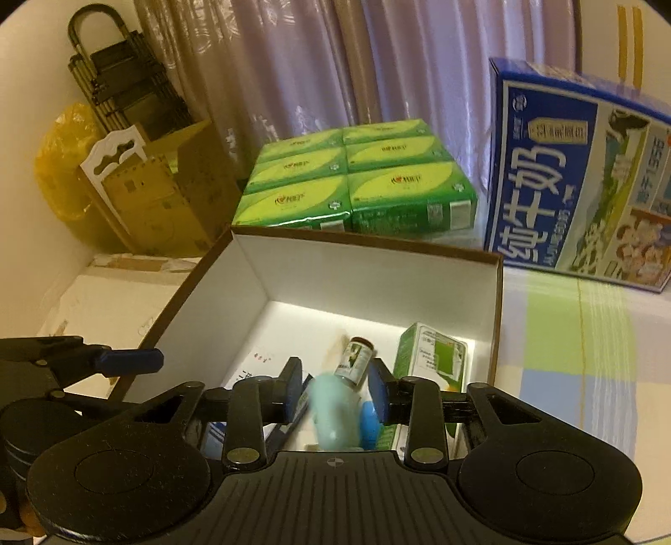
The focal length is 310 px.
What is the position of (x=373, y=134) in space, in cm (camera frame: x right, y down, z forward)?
(5.5, -22.5, 41.3)

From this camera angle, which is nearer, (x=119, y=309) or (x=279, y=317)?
(x=279, y=317)

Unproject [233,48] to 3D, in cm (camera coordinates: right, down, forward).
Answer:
(-45.0, -107.3, 103.0)

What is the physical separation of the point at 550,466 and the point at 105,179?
1.276 meters

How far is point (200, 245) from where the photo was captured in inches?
38.37

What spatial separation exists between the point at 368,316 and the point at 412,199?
0.419 feet

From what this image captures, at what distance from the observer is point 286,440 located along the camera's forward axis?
259 mm

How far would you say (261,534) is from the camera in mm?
37

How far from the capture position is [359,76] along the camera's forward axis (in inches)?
38.37

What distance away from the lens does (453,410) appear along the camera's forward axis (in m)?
0.084

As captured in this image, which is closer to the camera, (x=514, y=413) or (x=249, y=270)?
(x=514, y=413)

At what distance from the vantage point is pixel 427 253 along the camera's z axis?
0.228 m

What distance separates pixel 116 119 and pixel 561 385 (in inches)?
67.09

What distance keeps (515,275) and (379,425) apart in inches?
9.33

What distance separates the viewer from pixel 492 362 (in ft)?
0.535

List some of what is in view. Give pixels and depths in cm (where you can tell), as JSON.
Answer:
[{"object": "yellow plastic bag", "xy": [59, 164]}, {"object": "tablecloth", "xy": [579, 356], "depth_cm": 24.4}, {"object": "folded black step ladder", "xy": [122, 88], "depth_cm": 101.4}, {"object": "cream wall", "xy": [25, 210]}]

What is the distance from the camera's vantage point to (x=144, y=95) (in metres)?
1.147

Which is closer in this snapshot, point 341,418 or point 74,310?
point 341,418
